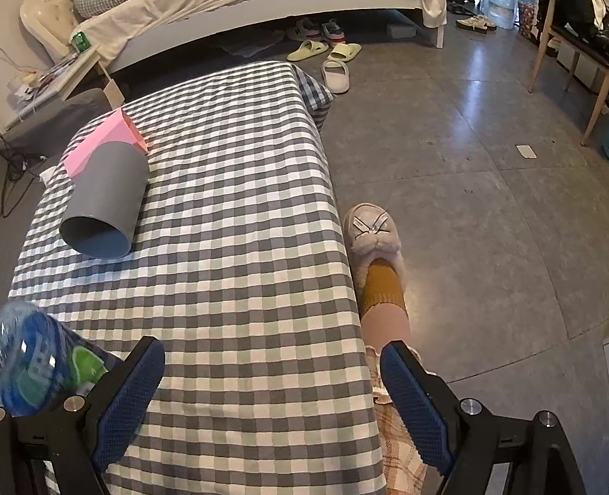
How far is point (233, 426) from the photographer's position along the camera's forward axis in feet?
0.559

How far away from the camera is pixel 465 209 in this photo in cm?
83.5

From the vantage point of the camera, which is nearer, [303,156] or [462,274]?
[303,156]

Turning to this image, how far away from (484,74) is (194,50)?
173.8 cm

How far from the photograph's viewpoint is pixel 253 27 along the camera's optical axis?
155.4 centimetres

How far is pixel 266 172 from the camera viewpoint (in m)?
0.279

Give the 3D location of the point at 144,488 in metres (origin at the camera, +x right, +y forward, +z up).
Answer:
(-0.110, 0.146, -0.174)

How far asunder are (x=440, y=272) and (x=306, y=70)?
1.141 metres

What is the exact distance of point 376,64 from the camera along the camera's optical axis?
130.2cm

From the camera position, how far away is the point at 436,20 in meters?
1.196

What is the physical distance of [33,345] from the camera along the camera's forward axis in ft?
0.351

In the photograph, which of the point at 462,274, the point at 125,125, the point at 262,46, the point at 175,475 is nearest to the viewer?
the point at 175,475

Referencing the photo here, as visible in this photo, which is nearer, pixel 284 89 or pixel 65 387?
pixel 65 387

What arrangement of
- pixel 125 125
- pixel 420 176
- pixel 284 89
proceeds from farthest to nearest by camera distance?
pixel 420 176 → pixel 284 89 → pixel 125 125

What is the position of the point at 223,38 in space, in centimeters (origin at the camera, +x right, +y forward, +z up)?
(-48.6, 160.1, 136.4)

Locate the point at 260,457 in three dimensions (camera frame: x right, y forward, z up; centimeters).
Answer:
(-2.5, 15.9, -13.2)

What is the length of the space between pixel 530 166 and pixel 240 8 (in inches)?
56.80

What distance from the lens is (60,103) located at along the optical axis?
0.716m

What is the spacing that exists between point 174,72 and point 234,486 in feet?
6.512

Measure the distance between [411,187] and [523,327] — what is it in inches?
20.78

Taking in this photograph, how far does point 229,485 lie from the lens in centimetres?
14.8

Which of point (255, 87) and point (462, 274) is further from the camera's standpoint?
point (462, 274)

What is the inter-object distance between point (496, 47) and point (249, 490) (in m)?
2.397
